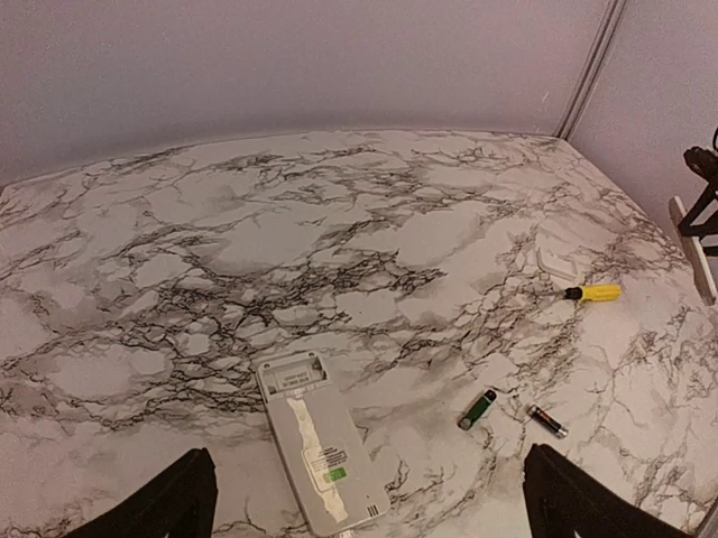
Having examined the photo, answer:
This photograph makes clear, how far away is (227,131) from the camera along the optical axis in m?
0.531

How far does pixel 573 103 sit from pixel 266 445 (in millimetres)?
927

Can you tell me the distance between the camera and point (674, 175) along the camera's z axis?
58.1 cm

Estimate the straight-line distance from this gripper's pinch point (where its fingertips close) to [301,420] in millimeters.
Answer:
170

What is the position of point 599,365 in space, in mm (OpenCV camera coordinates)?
(249, 95, 345)

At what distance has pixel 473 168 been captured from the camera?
22.47 inches

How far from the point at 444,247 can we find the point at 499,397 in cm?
18.5

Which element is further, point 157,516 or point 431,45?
point 431,45

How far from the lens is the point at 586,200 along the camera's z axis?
590 millimetres

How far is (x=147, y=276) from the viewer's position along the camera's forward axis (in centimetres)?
32.7

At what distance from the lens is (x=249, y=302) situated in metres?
0.329

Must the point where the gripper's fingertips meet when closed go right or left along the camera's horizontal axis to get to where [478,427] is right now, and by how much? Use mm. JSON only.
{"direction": "right", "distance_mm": 90}

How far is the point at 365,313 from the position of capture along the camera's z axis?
344 mm

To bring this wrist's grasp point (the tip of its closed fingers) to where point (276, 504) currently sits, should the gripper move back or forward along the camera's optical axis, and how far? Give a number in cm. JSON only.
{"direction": "forward", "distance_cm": 12.7}

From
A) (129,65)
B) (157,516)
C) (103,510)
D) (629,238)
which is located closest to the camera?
(157,516)

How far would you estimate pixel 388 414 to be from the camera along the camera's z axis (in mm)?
281

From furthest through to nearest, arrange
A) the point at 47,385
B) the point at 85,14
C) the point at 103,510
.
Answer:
the point at 85,14
the point at 47,385
the point at 103,510

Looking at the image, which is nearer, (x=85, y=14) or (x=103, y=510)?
(x=103, y=510)

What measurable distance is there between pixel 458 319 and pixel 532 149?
0.507 m

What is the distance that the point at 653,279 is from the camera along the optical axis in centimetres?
47.2

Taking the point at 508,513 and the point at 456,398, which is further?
the point at 456,398

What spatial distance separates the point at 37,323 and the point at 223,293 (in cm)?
19.4

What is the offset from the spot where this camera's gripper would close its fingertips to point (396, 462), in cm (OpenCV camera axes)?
(2.1, 8.3, 16.2)

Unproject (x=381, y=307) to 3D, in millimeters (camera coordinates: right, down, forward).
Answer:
(15, 28, 351)

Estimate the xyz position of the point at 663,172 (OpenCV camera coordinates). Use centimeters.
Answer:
(62.1, -21.9, 60.4)

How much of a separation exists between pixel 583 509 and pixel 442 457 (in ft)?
0.722

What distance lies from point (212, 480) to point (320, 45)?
564mm
